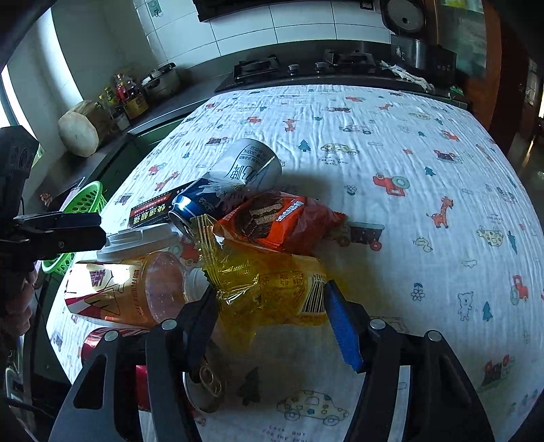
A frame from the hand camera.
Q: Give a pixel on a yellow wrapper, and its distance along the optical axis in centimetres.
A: (272, 281), 10.1 cm
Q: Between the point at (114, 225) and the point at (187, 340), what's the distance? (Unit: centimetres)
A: Roughly 31.1 cm.
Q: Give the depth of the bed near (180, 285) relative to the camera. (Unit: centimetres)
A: No bed in view, so I can't say.
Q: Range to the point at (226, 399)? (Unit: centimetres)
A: Roughly 11.9 cm.
